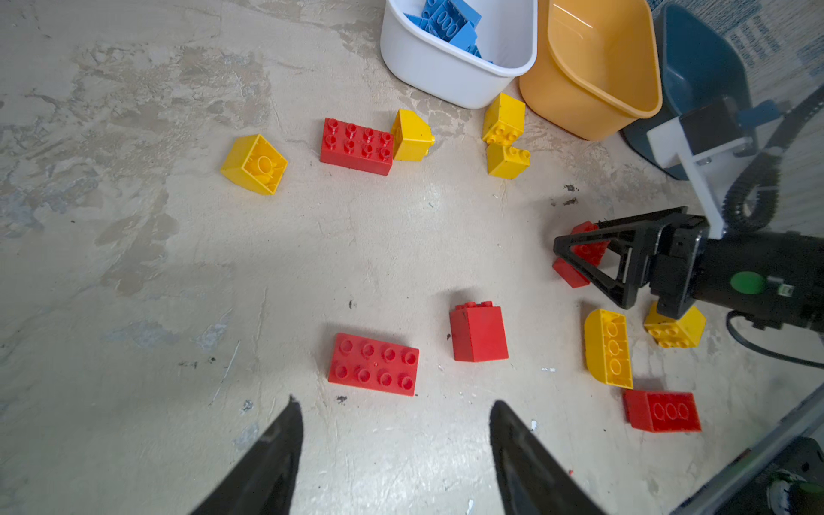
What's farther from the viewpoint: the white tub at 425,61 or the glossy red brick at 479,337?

The white tub is the more distant one.

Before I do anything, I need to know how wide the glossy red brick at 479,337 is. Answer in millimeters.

roughly 43 mm

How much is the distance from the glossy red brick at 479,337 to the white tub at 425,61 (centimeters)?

24.2 cm or so.

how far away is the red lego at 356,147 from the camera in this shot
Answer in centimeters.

It's roughly 25.6 cm from the lens.

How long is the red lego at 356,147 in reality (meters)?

About 0.061 m, I think.

